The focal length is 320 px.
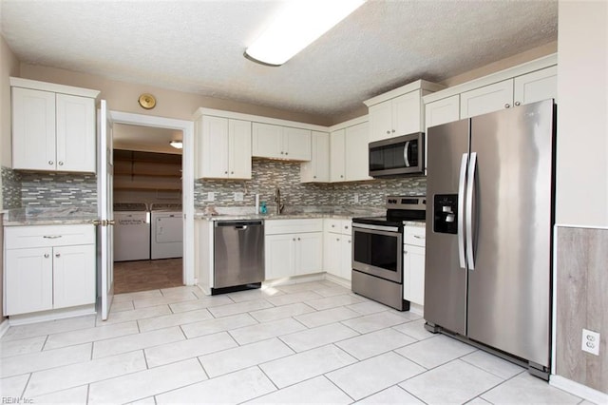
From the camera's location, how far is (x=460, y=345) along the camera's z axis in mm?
2414

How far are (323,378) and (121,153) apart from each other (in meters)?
6.46

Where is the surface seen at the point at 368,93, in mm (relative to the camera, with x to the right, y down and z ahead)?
(803, -1362, 4035)

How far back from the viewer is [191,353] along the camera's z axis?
2252mm

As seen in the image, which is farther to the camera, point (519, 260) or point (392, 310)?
point (392, 310)

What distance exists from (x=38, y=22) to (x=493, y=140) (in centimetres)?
346

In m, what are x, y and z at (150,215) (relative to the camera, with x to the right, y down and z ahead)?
(-2.81, 0.23, 5.90)

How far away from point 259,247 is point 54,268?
1.97 m

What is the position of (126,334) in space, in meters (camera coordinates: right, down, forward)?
(-1.41, 1.05, 2.57)

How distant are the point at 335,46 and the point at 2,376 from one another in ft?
10.8

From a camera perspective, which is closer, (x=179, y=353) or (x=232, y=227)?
(x=179, y=353)

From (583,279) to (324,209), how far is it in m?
3.60

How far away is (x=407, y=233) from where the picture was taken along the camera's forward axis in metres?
3.08

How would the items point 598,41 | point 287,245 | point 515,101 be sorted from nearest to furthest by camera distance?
point 598,41 < point 515,101 < point 287,245

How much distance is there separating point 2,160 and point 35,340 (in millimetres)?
1484

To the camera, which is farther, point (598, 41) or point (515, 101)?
point (515, 101)

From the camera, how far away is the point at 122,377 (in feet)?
6.31

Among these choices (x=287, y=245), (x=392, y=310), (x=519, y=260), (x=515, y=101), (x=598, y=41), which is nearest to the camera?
(x=598, y=41)

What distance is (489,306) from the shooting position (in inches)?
87.0

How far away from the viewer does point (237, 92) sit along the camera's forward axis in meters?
4.00

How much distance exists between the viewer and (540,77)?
245 centimetres

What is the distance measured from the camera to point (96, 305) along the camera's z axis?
10.4ft

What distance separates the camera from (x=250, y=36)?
8.62 feet
